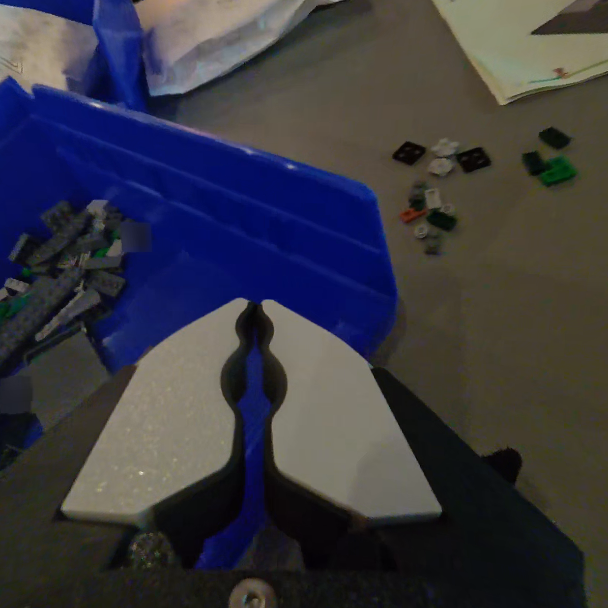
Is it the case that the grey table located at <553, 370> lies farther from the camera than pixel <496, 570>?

Yep

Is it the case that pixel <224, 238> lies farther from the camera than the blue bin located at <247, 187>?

Yep

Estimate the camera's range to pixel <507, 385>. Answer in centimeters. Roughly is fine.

20 cm

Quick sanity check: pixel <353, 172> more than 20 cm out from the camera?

Yep

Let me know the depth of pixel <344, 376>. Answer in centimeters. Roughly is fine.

9 cm

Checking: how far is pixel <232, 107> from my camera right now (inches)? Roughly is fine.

14 in

